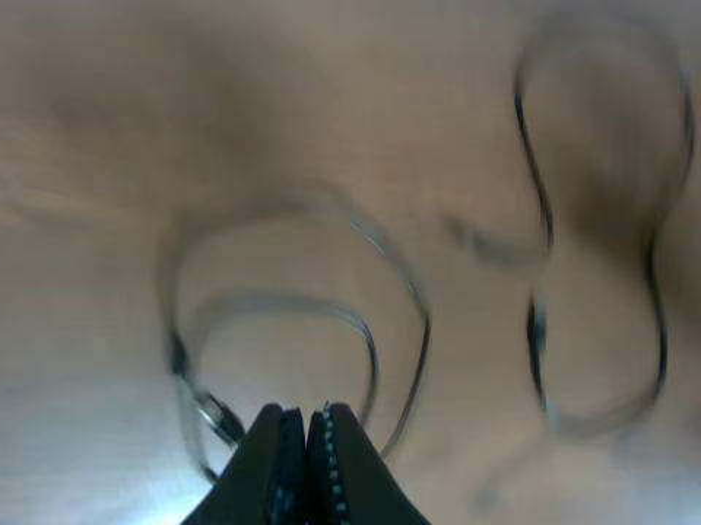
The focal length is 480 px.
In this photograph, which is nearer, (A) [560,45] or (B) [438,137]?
(B) [438,137]

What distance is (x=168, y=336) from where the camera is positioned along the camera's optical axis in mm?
305

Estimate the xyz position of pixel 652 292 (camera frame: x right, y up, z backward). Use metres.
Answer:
(0.277, -0.028, -0.462)

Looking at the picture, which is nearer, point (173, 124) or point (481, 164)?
point (173, 124)

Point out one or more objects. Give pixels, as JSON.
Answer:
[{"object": "coiled black cable", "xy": [276, 305]}]

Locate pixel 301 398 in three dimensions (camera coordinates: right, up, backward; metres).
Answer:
(-0.035, -0.095, -0.330)

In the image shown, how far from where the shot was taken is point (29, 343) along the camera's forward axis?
0.274 meters

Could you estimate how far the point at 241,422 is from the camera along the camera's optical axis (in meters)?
0.313

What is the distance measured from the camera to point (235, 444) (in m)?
0.309

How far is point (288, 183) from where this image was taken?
1.153 feet

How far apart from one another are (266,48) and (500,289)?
26.9cm

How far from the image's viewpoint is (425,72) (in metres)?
0.412

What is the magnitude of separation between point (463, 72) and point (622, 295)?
9.70 inches

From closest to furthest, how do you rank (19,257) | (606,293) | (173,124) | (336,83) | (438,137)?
(19,257) < (173,124) < (336,83) < (438,137) < (606,293)

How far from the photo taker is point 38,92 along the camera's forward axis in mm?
298

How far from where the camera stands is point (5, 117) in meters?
0.288

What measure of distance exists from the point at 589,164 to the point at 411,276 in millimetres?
219

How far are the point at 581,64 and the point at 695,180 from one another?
16.7cm
